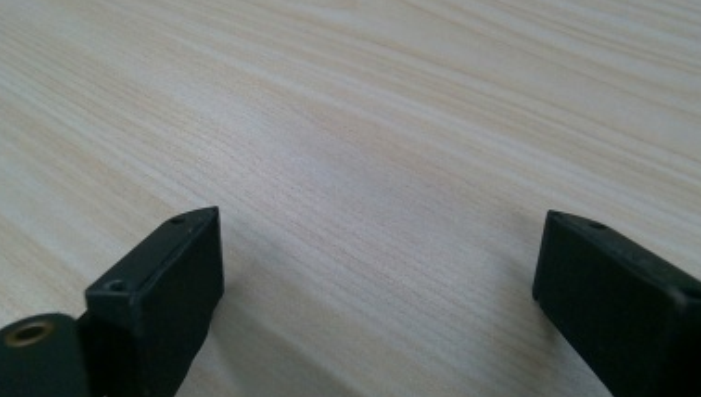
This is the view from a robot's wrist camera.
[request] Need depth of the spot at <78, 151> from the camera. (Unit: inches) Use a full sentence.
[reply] Along the camera's viewing axis, the spot at <78, 151> is 4.8 inches out.
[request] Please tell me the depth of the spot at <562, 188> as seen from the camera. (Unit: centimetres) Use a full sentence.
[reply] The spot at <562, 188> sits 12.0 centimetres from the camera.
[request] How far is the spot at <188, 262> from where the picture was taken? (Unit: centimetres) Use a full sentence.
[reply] The camera sees the spot at <188, 262> at a depth of 7.1 centimetres.
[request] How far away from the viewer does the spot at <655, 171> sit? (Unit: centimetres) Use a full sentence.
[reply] The camera sees the spot at <655, 171> at a depth of 12.3 centimetres.
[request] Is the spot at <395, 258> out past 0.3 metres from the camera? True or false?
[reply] False
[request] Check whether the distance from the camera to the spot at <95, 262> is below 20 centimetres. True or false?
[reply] True
